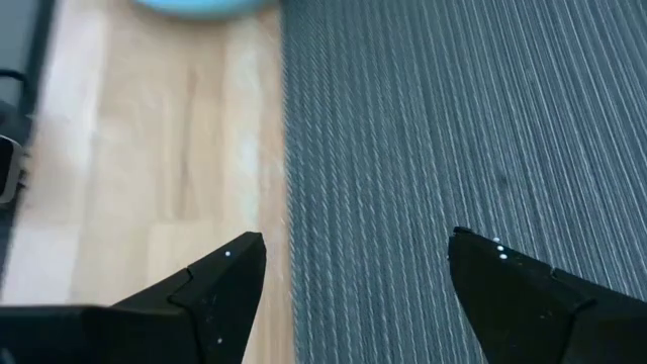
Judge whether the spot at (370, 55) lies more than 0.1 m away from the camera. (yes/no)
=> yes
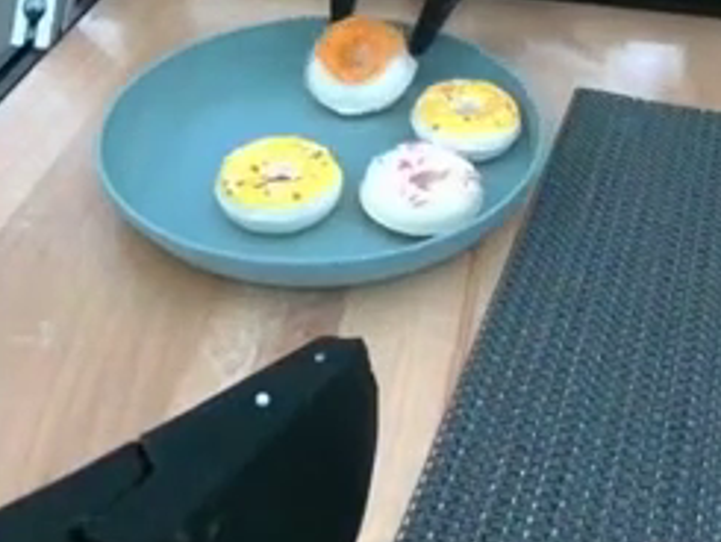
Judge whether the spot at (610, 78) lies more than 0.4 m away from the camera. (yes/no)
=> yes
